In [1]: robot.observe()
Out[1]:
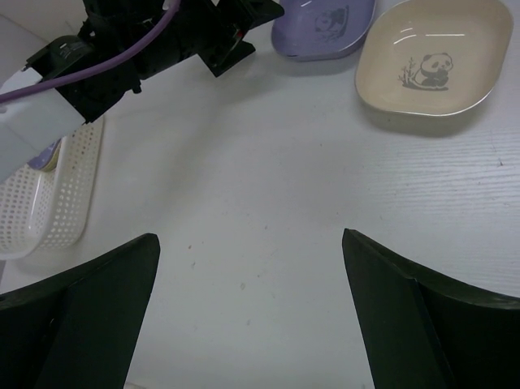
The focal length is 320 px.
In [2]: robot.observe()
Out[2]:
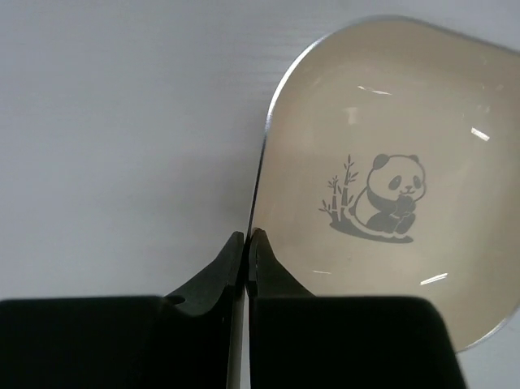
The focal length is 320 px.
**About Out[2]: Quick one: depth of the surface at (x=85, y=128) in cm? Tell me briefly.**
Estimated at 20.4cm.

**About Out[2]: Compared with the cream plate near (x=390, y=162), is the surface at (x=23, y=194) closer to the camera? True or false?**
False.

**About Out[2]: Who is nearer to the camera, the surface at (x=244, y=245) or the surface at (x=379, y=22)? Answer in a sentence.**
That's the surface at (x=244, y=245).

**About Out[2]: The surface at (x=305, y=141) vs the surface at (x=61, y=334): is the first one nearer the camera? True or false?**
False.

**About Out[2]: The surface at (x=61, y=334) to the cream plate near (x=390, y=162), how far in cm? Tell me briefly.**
Straight line: 17.7cm.

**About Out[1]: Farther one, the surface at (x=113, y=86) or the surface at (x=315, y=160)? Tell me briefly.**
Probably the surface at (x=315, y=160).

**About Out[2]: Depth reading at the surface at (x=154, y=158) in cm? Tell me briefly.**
Roughly 20.1cm from the viewpoint.

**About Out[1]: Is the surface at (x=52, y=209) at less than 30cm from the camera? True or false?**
False.

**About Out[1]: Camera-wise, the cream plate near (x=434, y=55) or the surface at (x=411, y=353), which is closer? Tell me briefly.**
The surface at (x=411, y=353), it seems.

